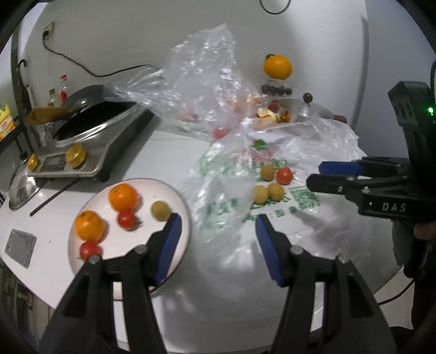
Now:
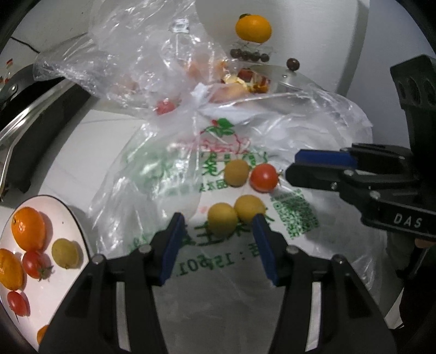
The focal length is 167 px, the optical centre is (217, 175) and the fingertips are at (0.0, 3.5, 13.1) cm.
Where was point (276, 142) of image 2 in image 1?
[292, 154]
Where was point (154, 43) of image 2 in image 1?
[210, 87]
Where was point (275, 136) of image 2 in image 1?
[291, 150]
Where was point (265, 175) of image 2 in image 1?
[285, 174]
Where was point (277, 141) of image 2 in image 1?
[293, 153]
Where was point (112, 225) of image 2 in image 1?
[199, 195]
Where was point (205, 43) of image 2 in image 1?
[244, 86]
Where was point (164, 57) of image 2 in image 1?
[217, 98]
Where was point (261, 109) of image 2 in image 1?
[284, 133]
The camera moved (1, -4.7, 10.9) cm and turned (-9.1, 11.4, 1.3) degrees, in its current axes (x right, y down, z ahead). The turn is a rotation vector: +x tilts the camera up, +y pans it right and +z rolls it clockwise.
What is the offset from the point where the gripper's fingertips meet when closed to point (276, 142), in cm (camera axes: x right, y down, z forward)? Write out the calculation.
In image 1: (292, 154)
Lens distortion: too large to triangulate
Estimated depth: about 17.7 cm
Right of the camera: about 6.7 cm
Down from the camera: about -3.7 cm
From the fingertips = (right, down, depth) - fingertips = (6.7, -3.7, 17.7) - (0.0, 3.5, 13.1) = (6.7, -7.2, 4.6) cm
If I closed now, would that point be between the fingertips? no
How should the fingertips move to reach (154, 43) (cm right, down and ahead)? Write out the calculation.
In image 1: (210, 87)
Lens distortion: too large to triangulate
Estimated depth: about 17.1 cm
Right of the camera: about -9.0 cm
Down from the camera: about -19.1 cm
From the fingertips = (right, down, depth) - fingertips = (-9.0, -19.1, 17.1) - (0.0, 3.5, 13.1) = (-9.0, -22.6, 4.0) cm
If I closed now, would that point be between the fingertips? no
